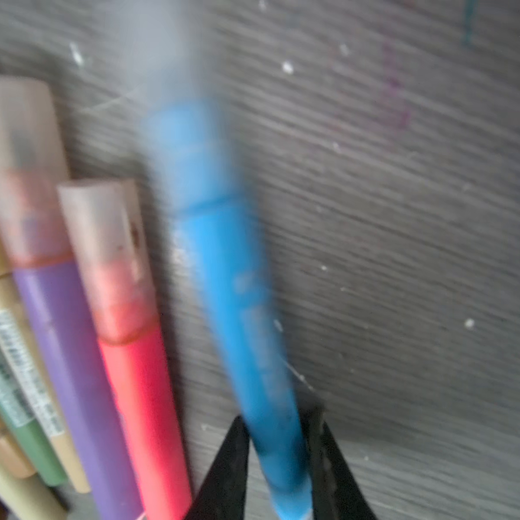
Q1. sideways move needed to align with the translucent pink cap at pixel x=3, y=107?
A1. 5 centimeters left, more or less.

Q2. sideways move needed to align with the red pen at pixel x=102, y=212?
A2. 4 centimeters left, more or less.

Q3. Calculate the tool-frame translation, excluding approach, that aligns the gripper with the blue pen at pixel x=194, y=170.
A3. The gripper should go 2 centimeters left and 8 centimeters up.

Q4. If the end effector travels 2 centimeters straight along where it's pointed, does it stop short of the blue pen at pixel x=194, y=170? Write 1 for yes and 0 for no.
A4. 0

